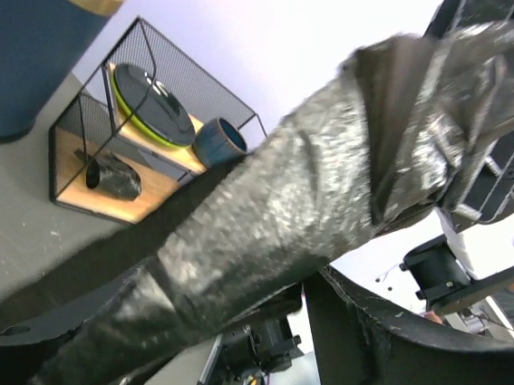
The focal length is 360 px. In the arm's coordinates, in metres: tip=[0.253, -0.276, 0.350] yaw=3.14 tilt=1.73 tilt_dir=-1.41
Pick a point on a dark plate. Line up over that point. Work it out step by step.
Dark plate: at (162, 118)
Going straight down, the gripper lands at: (230, 263)
Gap right in the picture ≈ -0.012 m
Gap up in the picture ≈ 0.378 m
Picture right, in the arm's axes = (cos(yaw), sin(yaw)) = (cos(3.14), sin(3.14)) = (-1.000, 0.002)
Picture up, in the arm's axes = (-sin(yaw), cos(yaw)) = (-0.002, -1.000)
Move = gap right × picture right + gap up × picture up = -0.012 × (-1.000, 0.002) + 0.378 × (-0.002, -1.000) = (0.011, -0.378) m
Goal = tip + move = (0.253, -0.276) + (0.011, -0.378) = (0.264, -0.654) m
Distance to move = √(0.011² + (-0.378)²) = 0.378 m
Lined up before moving (within 0.02 m)? 0.378 ≥ 0.02, so no
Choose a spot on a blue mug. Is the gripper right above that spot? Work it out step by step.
Blue mug: at (218, 144)
Going straight down, the gripper lands at: (230, 263)
Gap right in the picture ≈ 0.082 m (as if seen from straight overhead; perspective puts the point's pixel left of the landing spot)
Gap up in the picture ≈ 0.410 m
Picture right, in the arm's axes = (cos(yaw), sin(yaw)) = (cos(3.14), sin(3.14)) = (-1.000, 0.002)
Picture up, in the arm's axes = (-sin(yaw), cos(yaw)) = (-0.002, -1.000)
Move = gap right × picture right + gap up × picture up = 0.082 × (-1.000, 0.002) + 0.410 × (-0.002, -1.000) = (-0.083, -0.410) m
Goal = tip + move = (0.253, -0.276) + (-0.083, -0.410) = (0.170, -0.686) m
Distance to move = √((-0.083)² + (-0.410)²) = 0.418 m
Lined up (within 0.02 m)? 0.418 ≥ 0.02, so no
